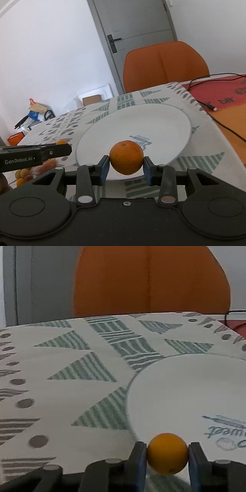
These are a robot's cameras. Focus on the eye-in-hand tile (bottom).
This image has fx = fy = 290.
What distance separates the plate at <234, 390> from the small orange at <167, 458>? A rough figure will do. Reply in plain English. Estimated: 20 cm.
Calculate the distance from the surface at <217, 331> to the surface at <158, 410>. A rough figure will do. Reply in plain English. About 26 cm, straight-line.
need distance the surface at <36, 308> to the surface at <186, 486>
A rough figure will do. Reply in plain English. Around 156 cm.
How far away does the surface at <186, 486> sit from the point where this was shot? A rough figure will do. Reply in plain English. Looks like 21 cm.
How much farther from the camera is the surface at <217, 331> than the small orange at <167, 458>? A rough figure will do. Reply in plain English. The surface at <217, 331> is 33 cm farther back.
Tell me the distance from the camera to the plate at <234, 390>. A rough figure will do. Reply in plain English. About 30 cm.
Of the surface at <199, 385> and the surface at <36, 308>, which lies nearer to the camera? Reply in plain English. It's the surface at <199, 385>.
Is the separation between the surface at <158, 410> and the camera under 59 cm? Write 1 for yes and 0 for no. 1
